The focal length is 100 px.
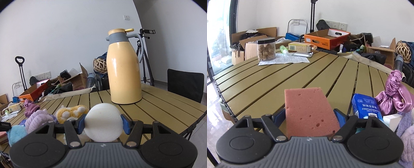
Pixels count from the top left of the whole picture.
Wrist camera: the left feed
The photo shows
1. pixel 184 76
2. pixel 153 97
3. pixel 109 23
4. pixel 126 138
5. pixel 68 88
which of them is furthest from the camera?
pixel 109 23

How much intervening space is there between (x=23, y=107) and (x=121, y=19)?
5.209 feet

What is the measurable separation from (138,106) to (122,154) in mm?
321

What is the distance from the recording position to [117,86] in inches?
14.78

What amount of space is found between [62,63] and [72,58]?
13.6 cm

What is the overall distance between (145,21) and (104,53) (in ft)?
6.554

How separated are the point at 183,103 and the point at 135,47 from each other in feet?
3.792

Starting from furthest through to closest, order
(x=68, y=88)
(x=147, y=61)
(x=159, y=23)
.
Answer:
1. (x=159, y=23)
2. (x=147, y=61)
3. (x=68, y=88)

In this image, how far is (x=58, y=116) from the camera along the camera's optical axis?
0.254m

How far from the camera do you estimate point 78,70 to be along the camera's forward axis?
3.794 feet

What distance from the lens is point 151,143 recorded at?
53 millimetres

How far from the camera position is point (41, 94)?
0.760m

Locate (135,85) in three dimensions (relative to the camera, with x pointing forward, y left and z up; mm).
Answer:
(365, -127, 31)

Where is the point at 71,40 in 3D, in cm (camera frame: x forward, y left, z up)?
(105.7, 41.2, 68.5)

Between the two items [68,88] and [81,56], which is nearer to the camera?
[68,88]

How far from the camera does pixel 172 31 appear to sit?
1391mm

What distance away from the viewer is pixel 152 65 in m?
2.278

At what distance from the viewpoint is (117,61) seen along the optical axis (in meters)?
0.345

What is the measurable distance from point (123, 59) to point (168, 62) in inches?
86.79

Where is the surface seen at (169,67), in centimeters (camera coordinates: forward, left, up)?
(186.8, -158.1, 61.5)

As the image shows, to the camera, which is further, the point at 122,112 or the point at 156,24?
the point at 156,24

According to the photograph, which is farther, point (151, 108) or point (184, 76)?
point (184, 76)

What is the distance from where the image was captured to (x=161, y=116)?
243 mm
